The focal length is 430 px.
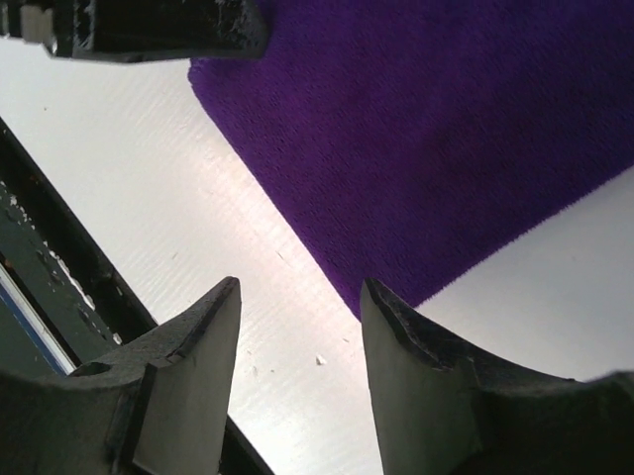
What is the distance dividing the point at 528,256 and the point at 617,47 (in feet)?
0.250

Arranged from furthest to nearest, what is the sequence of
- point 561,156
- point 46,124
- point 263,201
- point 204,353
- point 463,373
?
point 46,124
point 263,201
point 561,156
point 204,353
point 463,373

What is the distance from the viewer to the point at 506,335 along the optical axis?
0.579 feet

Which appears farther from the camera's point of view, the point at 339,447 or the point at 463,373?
the point at 339,447

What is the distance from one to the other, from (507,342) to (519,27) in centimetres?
12.0

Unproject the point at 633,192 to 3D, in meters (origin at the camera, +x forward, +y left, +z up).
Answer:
(0.152, -0.111, 0.016)

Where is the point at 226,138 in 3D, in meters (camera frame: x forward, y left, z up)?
(0.192, 0.041, 0.045)

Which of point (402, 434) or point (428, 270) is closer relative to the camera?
point (402, 434)

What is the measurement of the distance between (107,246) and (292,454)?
158 millimetres

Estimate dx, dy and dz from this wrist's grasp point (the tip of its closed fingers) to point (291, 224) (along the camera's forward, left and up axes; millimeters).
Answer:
(40, 5, 23)

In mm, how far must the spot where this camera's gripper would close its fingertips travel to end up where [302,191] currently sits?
52

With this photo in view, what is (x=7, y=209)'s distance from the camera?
0.266 metres

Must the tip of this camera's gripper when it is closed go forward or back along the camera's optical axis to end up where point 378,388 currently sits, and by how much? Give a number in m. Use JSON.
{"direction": "back", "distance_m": 0.035}

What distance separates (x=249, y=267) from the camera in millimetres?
215

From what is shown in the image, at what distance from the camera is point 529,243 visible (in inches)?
6.57

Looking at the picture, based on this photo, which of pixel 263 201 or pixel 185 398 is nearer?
pixel 185 398

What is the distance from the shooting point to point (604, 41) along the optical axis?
0.140m

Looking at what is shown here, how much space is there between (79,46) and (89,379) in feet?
0.331

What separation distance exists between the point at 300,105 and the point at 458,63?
0.063 m

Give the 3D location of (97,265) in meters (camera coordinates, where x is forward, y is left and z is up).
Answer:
(0.255, 0.134, -0.017)

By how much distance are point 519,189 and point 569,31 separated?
0.054 metres

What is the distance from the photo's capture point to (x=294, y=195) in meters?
0.188

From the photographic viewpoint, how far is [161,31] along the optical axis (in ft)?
0.453

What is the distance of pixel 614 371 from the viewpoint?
16.8cm

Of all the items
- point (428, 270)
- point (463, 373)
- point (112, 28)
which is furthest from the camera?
point (428, 270)

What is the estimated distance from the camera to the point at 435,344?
0.088 metres

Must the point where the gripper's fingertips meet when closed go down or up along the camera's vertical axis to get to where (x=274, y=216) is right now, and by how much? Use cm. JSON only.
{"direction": "up", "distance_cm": 2.7}
